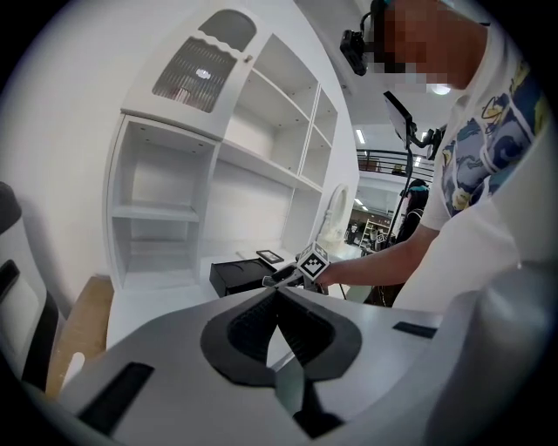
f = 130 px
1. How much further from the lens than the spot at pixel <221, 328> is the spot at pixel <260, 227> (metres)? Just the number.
0.818
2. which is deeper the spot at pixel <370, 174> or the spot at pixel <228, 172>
spot at pixel <370, 174>
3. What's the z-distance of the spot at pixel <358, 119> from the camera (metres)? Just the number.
3.296
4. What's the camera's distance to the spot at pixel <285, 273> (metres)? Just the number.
0.433
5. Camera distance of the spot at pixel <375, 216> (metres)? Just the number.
4.191
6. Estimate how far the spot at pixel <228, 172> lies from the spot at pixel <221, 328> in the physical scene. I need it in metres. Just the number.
0.689
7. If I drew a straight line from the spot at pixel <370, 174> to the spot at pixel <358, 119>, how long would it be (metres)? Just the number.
2.028
